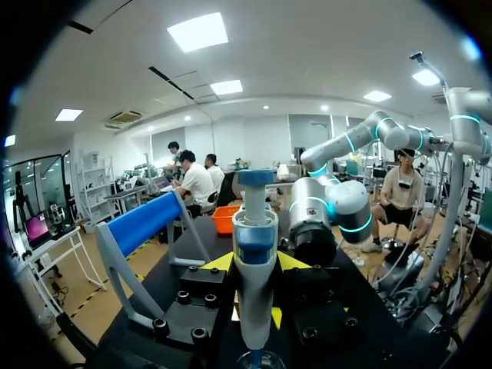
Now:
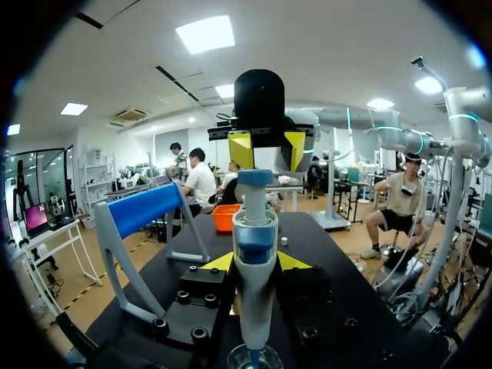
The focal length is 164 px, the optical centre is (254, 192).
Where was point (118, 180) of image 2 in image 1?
[116, 182]
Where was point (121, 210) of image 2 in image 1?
[121, 228]
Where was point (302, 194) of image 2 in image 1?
hidden
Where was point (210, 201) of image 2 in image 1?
[209, 200]
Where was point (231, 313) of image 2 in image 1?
[234, 319]
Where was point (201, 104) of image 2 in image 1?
[196, 102]
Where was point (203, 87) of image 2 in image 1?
[197, 85]
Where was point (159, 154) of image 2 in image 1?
[157, 153]
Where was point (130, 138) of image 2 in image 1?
[126, 140]
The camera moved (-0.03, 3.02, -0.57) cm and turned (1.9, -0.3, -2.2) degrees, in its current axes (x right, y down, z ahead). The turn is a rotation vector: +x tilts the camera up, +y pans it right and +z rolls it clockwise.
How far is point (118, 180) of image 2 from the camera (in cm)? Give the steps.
In image 1: (116, 182)
Lens distortion: too large to triangulate
Estimated depth ~ 362.4 cm
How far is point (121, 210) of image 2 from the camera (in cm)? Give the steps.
In image 1: (121, 228)
Lens distortion: too large to triangulate
Estimated depth ~ 22.5 cm
